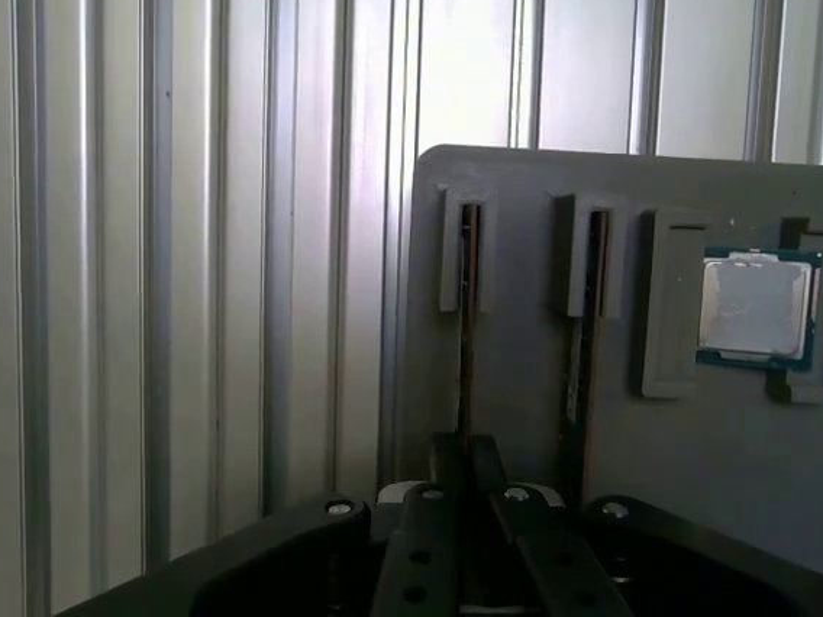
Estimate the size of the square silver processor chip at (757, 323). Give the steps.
Physical size ≈ 3.5 cm
Edges: (755, 365), (763, 252)
Size in the image = √((763 - 755)² + (365 - 252)²) = 113 px
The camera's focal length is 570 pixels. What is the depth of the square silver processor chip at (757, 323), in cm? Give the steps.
Depth = focal length × physical size / size in the image = 570 × 3.5 / 113 = 17.7 cm
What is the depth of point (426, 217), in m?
0.179
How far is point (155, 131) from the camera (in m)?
0.182
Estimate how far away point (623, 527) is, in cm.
9.8
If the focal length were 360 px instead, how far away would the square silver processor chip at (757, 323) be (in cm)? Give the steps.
Depth = focal length × physical size / size in the image = 360 × 3.5 / 113 = 11.2 cm
